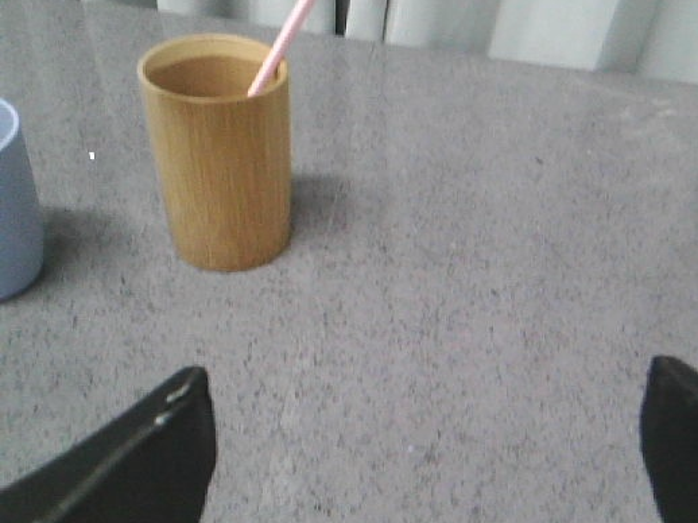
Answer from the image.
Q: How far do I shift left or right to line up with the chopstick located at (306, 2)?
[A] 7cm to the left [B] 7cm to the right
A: A
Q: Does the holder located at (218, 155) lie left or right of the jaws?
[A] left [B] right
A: A
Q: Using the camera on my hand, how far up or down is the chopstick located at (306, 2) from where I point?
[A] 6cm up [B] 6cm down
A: A
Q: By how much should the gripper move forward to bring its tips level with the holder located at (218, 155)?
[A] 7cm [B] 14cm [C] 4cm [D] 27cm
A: D
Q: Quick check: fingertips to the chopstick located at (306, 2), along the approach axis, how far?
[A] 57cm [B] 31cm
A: B
